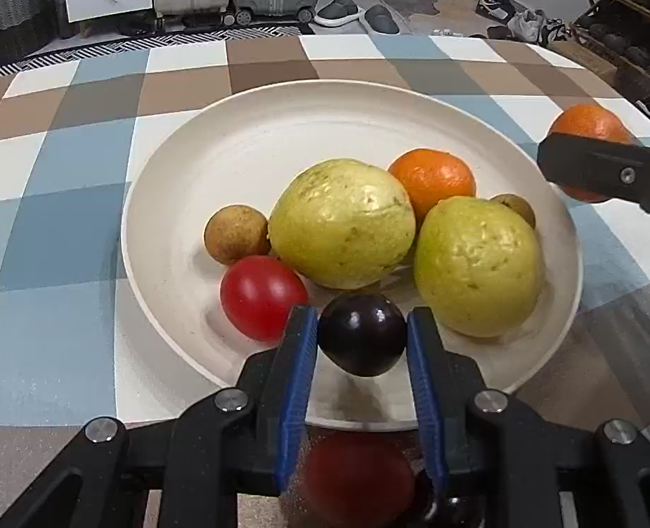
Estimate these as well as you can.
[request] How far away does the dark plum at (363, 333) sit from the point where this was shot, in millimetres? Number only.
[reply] 124
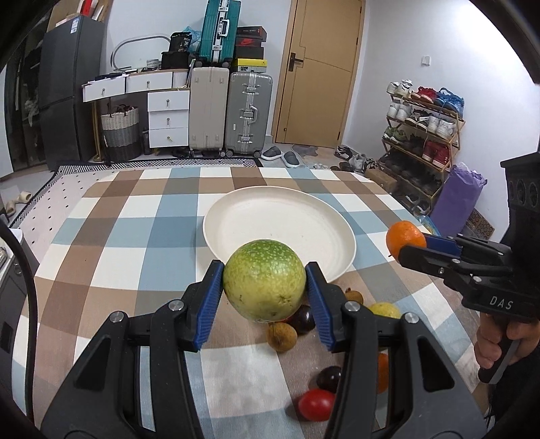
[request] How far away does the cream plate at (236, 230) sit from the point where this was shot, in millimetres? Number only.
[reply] 277
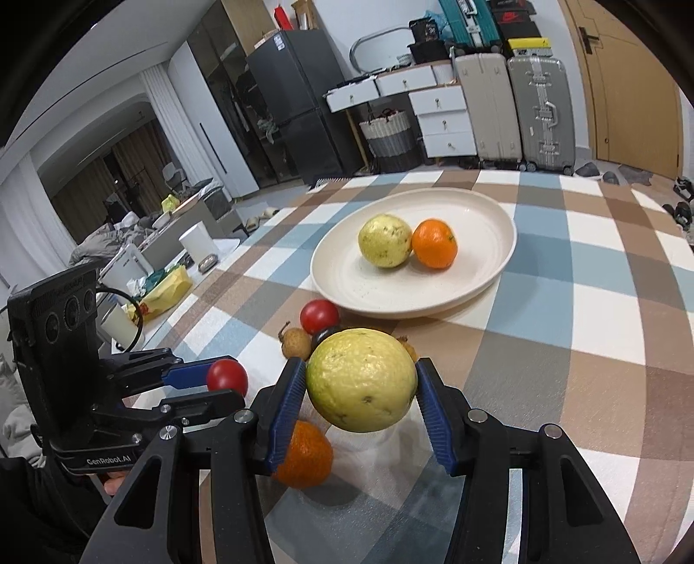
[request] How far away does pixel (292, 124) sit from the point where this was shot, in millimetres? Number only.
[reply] 2059
